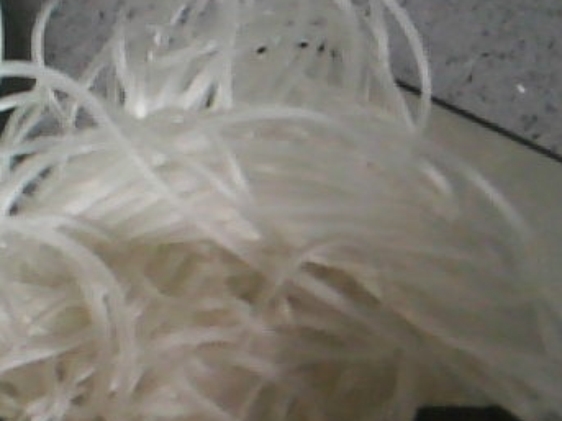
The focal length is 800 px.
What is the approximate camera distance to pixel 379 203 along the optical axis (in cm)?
12.5

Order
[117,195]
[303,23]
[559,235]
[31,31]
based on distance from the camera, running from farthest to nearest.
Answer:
[31,31] → [559,235] → [303,23] → [117,195]

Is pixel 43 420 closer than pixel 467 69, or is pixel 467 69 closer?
pixel 43 420

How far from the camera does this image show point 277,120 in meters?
0.129

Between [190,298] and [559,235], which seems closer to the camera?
[190,298]

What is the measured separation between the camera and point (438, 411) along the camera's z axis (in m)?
0.108

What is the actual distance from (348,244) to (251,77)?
0.106 ft

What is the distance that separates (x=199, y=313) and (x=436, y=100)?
129 mm

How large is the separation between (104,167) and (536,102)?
0.513 feet

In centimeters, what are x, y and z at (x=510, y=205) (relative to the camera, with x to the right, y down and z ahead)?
(5.1, -0.1, 18.8)

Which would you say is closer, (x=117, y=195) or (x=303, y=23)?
(x=117, y=195)

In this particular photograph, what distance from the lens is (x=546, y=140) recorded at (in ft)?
0.773

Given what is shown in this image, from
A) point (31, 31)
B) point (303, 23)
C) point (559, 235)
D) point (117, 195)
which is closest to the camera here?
point (117, 195)

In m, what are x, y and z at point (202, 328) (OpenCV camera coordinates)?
(-0.012, 0.019, 0.127)

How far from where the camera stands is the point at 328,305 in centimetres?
13.0

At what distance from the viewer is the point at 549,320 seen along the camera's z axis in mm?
176

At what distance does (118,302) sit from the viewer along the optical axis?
0.127 m

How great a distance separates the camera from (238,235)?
121 mm

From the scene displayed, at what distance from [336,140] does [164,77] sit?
29mm

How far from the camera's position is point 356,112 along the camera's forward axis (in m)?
0.134

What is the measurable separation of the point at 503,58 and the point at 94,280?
15.9 centimetres

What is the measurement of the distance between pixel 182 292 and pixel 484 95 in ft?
0.456

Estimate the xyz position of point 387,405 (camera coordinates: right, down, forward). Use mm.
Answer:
(16, 30, 126)
